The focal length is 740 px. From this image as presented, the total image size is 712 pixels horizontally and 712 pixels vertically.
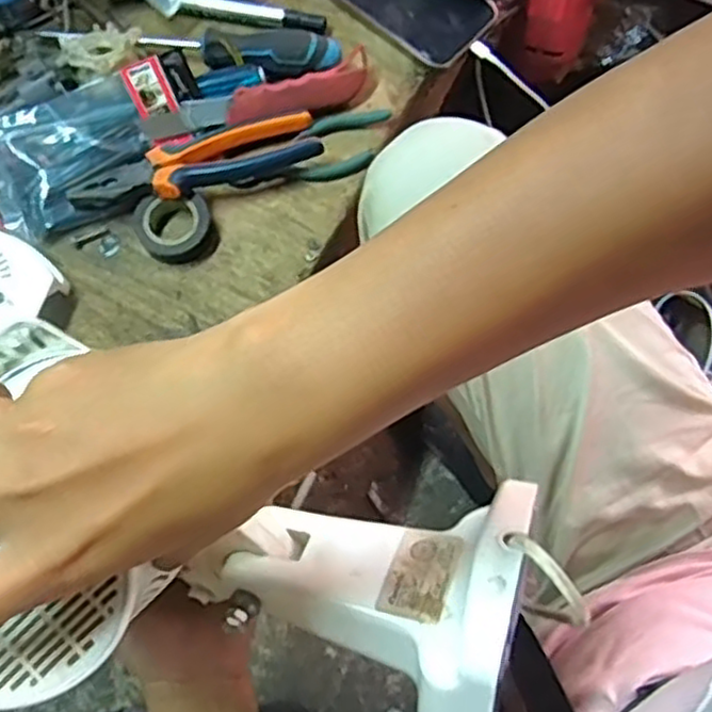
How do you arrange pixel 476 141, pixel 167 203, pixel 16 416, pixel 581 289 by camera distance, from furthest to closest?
pixel 167 203 > pixel 476 141 > pixel 16 416 > pixel 581 289

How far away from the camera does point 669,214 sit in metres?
0.197

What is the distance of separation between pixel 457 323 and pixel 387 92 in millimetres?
453

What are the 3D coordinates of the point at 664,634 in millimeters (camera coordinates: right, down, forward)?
(163, 147, 392)

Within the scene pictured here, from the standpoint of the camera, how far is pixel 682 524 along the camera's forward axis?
47.1 centimetres

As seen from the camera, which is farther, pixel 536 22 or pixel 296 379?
pixel 536 22

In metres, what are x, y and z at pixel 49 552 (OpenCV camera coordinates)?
(-0.097, 0.062, 0.236)

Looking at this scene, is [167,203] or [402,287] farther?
[167,203]

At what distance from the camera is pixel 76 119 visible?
22.73 inches

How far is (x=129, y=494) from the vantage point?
0.233 meters

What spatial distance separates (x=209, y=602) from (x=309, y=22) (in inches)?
18.33

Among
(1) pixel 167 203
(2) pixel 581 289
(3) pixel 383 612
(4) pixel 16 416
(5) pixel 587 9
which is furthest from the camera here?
(5) pixel 587 9

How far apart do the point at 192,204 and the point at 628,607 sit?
1.335 ft

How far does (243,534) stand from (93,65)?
394 millimetres

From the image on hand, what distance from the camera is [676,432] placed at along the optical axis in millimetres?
471

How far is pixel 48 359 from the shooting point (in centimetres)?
40.2

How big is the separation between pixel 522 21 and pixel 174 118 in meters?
0.401

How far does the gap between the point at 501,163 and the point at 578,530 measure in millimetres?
343

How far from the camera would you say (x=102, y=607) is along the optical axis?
27.4 cm

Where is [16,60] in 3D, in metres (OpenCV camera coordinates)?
(-0.281, -0.244, 0.615)

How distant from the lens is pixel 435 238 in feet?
0.695

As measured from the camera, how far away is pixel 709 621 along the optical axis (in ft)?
1.278

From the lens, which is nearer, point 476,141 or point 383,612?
point 383,612
